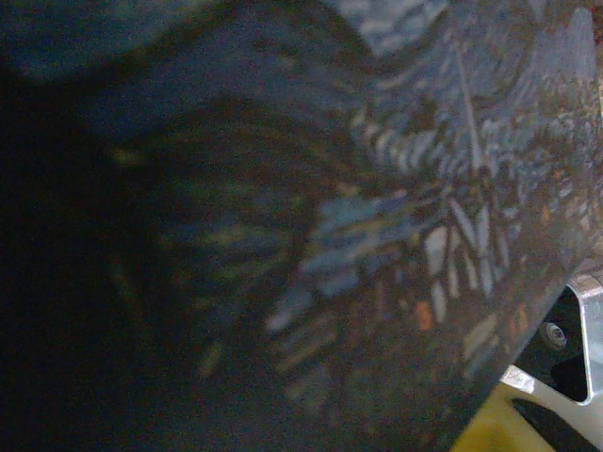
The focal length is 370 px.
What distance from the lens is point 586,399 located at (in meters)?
0.116

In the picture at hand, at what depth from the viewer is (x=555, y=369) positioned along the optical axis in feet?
0.405

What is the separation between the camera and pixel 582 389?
0.381 ft
